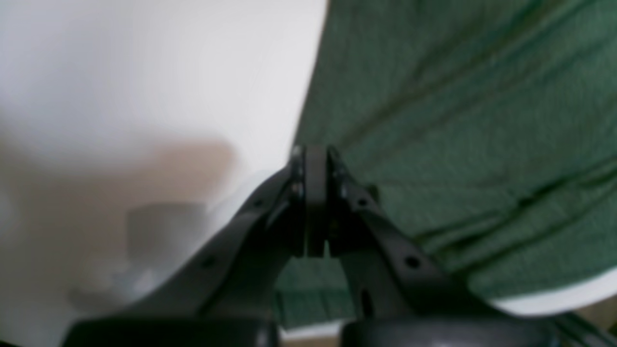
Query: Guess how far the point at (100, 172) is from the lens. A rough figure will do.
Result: About 158 mm.
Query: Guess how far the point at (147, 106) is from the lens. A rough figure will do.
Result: About 155 mm.
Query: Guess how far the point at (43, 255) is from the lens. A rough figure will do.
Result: About 164 mm.
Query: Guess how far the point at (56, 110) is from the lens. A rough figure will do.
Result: About 153 mm.
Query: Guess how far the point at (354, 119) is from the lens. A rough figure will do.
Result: About 171 mm.
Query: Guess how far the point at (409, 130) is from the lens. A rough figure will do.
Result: About 175 mm.
